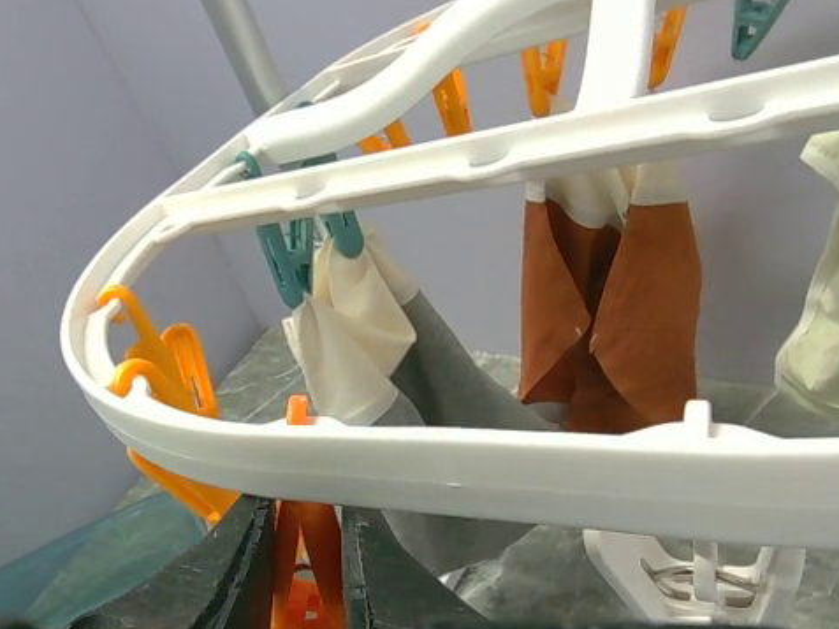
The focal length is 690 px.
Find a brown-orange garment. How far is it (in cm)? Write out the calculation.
Location: (611, 296)
Endpoints: (523, 298), (699, 298)
Size in pixels = 699 - 523 = 176 px
Actual size: about 11.5 cm
Depth = focal length * actual size / size in pixels = 690 * 11.5 / 176 = 45.1 cm
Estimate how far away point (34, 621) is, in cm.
75.2
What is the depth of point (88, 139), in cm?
75.9
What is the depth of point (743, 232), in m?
0.528
